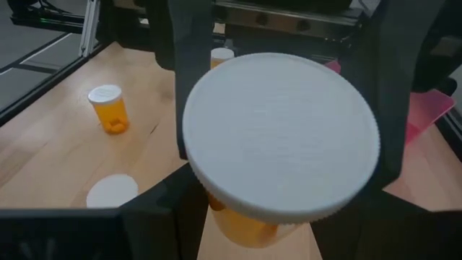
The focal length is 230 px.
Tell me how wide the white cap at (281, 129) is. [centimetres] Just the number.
4.6
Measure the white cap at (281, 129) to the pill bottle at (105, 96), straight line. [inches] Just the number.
12.9
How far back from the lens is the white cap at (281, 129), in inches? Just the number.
2.2
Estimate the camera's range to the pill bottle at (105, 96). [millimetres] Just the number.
322
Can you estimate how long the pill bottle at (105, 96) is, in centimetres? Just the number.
7.4
